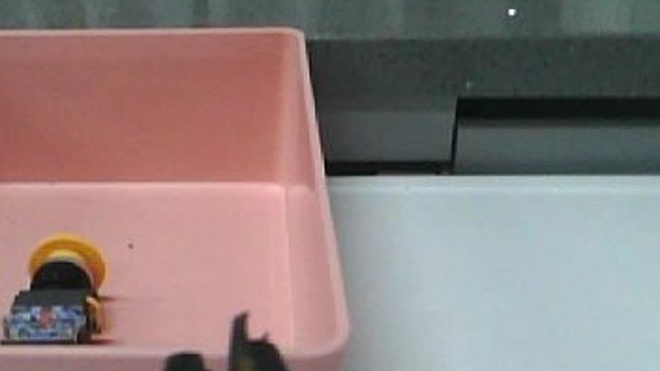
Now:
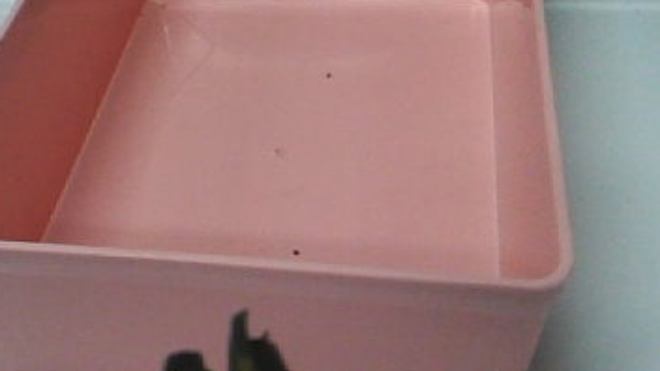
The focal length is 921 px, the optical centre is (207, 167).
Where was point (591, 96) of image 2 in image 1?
[381, 259]
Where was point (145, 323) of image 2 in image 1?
out of view
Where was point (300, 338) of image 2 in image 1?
out of view
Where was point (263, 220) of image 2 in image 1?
out of view
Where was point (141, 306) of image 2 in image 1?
out of view
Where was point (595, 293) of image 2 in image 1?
out of view
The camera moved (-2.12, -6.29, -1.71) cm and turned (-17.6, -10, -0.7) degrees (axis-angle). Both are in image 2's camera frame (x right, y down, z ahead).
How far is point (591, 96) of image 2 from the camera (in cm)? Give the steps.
Same point in image 1: (381, 259)
Lens distortion: small
Corrected for the turn = (381, 259) rotated by (17.6, 10, 0.7) degrees = (561, -27)
Parallax in y = -27 - 96 = -123 px
Pixels from centre = -27 - 167 = -194 px
Depth = (focal length · move down - pixels from centre · move ahead) / parallax = (921 · (-6.29) - (-194) · (-1.71)) / (-123) = (-5793.09 - 331.74) / (-123) = -6124.83 / (-123) = 49.8 cm
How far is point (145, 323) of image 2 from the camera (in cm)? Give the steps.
Same point in image 1: out of view, so can't triangulate
Depth by eye ≈ 34.2 cm
